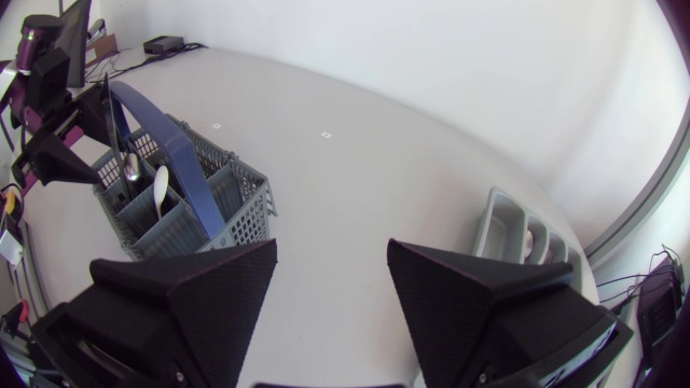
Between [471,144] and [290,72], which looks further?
[290,72]

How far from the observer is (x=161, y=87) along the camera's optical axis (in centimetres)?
57.1

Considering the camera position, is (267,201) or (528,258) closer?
(267,201)

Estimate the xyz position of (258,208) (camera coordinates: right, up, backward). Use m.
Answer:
(-0.076, -0.027, -0.234)

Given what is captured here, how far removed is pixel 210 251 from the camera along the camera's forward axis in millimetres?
72

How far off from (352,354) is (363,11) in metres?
0.72

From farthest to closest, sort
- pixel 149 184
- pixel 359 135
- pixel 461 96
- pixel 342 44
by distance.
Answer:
pixel 342 44 > pixel 461 96 > pixel 359 135 > pixel 149 184

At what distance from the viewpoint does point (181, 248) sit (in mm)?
219

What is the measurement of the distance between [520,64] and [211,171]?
0.69 metres

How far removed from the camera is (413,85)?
0.61 metres

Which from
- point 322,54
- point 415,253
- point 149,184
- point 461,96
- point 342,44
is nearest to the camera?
point 415,253

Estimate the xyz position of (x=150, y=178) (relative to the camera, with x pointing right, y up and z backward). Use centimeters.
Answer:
(-22.1, 0.4, -23.3)

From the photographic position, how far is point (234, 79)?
628 millimetres

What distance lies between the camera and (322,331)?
0.805ft

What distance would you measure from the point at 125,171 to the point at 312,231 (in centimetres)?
26.5

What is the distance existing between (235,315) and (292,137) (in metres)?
0.43

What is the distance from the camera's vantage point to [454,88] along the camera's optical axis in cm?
56.3

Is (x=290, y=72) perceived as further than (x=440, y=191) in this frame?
Yes

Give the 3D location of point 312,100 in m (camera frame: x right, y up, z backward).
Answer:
(-0.057, 0.201, -0.584)

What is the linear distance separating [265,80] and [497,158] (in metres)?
0.68

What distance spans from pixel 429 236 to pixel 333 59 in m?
0.57

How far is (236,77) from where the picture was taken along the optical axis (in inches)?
25.25

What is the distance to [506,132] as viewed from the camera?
1.813 ft
